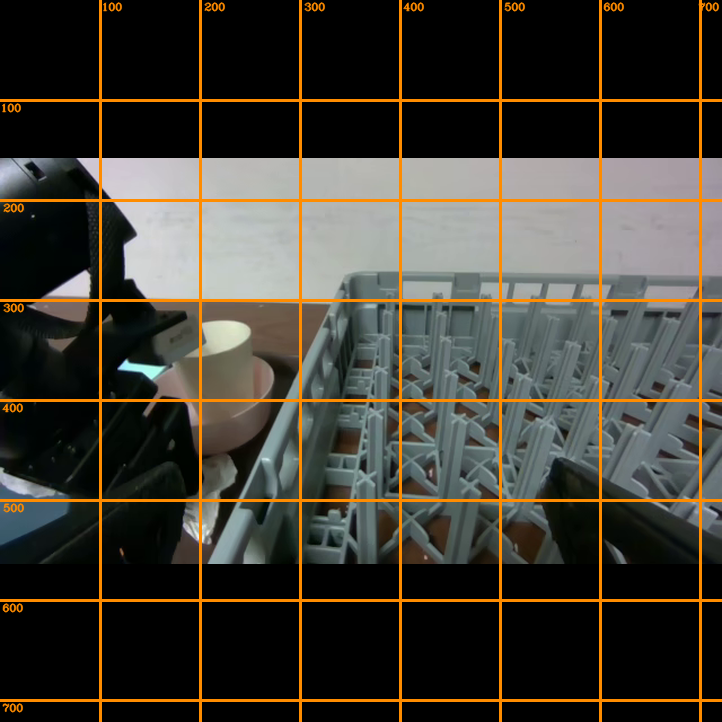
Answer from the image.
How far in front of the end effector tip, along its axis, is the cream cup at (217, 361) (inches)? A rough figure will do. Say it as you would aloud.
eight inches
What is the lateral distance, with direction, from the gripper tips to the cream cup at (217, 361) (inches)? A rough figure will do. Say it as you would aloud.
five inches left
